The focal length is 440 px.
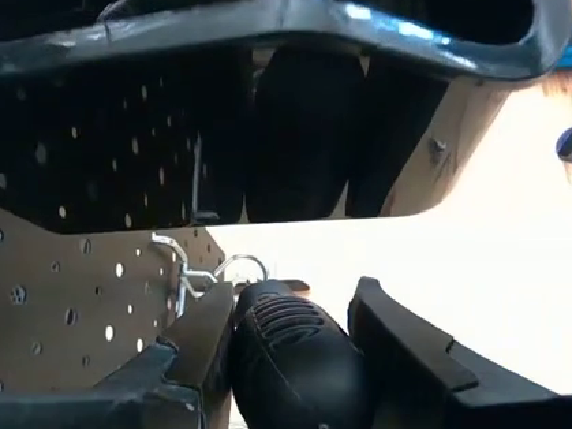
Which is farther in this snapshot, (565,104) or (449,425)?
(565,104)

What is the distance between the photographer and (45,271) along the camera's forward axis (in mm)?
137

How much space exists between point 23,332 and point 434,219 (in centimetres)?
29.1

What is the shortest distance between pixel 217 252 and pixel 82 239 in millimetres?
155

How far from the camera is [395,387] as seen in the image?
0.078m

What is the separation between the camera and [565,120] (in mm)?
367

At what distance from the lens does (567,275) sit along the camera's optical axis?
313 mm

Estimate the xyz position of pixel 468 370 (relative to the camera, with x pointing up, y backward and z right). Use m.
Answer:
(-0.023, -0.064, 0.026)

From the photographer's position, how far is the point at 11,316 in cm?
12.3

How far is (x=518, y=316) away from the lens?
0.998 ft

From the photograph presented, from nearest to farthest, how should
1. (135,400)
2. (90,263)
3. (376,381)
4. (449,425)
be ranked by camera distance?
(135,400) → (449,425) → (376,381) → (90,263)

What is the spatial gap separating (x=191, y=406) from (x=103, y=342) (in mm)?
134

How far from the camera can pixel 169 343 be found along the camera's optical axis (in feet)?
0.231

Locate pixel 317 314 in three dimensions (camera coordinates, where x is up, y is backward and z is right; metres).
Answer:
(-0.021, -0.092, 0.006)

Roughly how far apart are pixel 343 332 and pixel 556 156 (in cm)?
33.6

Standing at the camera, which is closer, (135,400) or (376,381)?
(135,400)

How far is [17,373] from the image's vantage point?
124mm

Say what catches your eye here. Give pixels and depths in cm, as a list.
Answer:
- black-handled screwdriver (298, 366): 8.0 cm
